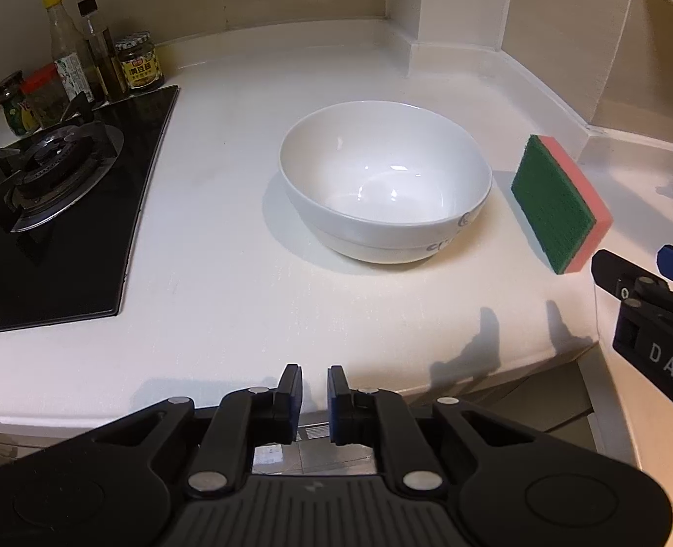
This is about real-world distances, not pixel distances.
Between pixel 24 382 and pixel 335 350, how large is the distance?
263 millimetres

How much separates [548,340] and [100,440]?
28.2 centimetres

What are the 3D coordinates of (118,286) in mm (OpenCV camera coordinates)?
(-180, 9, 266)

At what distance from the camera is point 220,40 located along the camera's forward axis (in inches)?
20.24

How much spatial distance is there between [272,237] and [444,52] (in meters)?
0.414

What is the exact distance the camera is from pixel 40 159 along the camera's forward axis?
1.077ft

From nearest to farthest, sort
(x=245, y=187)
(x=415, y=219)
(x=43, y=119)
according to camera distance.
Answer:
(x=415, y=219), (x=245, y=187), (x=43, y=119)

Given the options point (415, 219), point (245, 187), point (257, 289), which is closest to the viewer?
point (257, 289)

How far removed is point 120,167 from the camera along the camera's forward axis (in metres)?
0.362

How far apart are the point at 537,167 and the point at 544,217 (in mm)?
45

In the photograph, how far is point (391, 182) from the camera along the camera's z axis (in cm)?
32.6

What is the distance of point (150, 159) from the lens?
14.46 inches

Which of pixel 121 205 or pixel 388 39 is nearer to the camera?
pixel 121 205

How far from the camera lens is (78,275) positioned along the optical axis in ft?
0.891

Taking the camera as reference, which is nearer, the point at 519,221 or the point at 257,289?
the point at 257,289

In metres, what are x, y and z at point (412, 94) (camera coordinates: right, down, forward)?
(0.107, -0.247, 0.455)

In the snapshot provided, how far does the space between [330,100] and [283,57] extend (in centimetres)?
18.3

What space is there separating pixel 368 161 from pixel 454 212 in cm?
9.1

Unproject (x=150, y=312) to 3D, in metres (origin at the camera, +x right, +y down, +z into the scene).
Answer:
(-0.144, 0.029, 0.257)

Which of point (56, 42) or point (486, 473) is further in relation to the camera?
point (56, 42)

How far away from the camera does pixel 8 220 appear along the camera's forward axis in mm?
289

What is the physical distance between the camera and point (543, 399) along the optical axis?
34.5 centimetres

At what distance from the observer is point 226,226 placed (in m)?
0.309
